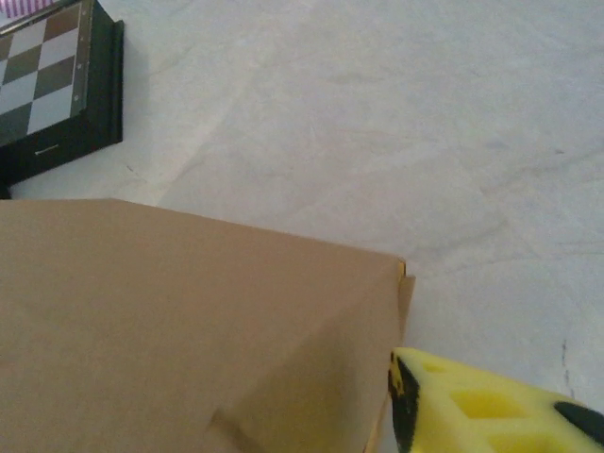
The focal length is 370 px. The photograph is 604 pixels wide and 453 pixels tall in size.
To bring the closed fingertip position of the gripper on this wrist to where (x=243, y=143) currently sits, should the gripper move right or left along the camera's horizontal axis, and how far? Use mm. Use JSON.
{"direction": "left", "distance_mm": 44}

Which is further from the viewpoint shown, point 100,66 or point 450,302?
point 100,66

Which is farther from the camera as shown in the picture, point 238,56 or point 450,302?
point 238,56

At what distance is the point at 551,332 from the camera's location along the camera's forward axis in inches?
7.12

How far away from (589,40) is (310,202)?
8.34 inches

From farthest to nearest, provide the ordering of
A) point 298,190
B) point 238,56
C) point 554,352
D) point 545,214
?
point 238,56 → point 298,190 → point 545,214 → point 554,352

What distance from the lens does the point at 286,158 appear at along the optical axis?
270 millimetres

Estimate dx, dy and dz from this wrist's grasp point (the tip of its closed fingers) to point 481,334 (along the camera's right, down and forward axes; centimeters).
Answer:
(9.3, 2.0, 9.6)

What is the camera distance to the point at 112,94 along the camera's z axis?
343 millimetres

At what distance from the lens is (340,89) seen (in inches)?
11.14

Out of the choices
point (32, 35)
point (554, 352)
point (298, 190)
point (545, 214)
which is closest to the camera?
point (554, 352)

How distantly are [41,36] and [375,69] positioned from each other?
1.077ft

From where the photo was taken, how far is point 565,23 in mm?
253

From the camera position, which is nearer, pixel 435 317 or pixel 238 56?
pixel 435 317

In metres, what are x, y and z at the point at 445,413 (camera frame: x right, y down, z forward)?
(0.025, 0.031, 0.061)

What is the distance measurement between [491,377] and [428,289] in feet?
0.45

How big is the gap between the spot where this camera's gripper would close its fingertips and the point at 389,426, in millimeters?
118

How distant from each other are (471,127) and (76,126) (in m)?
0.30

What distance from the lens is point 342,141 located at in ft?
0.86

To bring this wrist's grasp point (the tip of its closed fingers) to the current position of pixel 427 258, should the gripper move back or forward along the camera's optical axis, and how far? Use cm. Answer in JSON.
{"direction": "forward", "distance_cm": 12.0}

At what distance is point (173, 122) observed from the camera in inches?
12.57

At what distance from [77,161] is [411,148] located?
287 mm

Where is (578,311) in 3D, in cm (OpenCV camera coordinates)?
(13.9, 4.2, 18.1)

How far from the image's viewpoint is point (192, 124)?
31.2 cm

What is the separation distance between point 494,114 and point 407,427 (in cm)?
22.8

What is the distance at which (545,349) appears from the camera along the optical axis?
0.585 feet

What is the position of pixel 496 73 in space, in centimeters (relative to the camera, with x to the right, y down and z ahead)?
(13.6, -10.6, 25.1)
